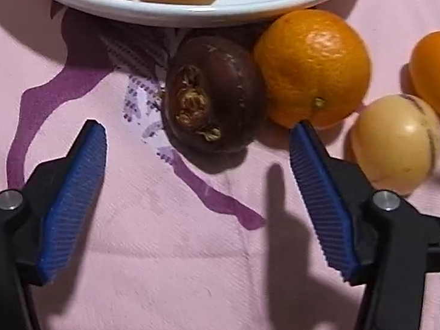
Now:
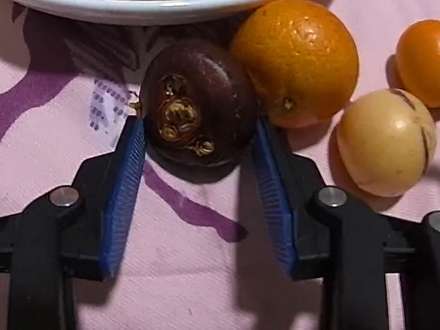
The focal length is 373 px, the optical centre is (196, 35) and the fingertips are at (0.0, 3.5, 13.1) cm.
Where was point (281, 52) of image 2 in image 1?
[300, 57]
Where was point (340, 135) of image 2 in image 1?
[354, 135]
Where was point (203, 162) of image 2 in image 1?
[214, 148]
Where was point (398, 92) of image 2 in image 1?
[409, 98]
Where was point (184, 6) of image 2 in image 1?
[213, 11]
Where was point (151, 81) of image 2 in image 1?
[172, 73]
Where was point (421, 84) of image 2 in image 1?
[432, 92]
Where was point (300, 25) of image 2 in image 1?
[318, 33]
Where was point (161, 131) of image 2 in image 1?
[178, 117]
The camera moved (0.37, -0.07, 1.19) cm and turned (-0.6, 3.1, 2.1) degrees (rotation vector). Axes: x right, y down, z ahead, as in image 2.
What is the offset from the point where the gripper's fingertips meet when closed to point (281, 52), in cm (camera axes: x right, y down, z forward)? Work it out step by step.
In image 1: (300, 57)
Lens distortion: small
Without the rotation = (300, 57) rotated by (0.6, -3.1, -2.1) degrees = (279, 49)
Parallax in y = 49 - 52 = -3 px, too small to triangulate
Depth by eye ~ 11.7 cm
Right of the camera = (x - centre x) * depth / focal length = (281 - 196) * 11.7 / 373 = 2.7 cm
Down from the camera = (y - centre y) * depth / focal length = (52 - 35) * 11.7 / 373 = 0.5 cm
Offset = (right, down, depth) - fingertips = (2.7, 0.5, 11.7) - (0.0, 3.5, 13.1) = (2.7, -3.0, -1.4) cm
Between the fingers? no
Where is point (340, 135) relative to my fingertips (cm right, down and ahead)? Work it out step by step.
In image 1: (354, 135)
Lens distortion: too large to triangulate
Depth by eye ~ 12.1 cm
Right of the camera ~ 5.1 cm
Down from the camera ~ 3.5 cm
Offset = (right, down, depth) - fingertips = (5.1, 3.5, 12.1) - (0.0, 3.5, 13.1) = (5.1, 0.0, -1.0) cm
Between the fingers? no
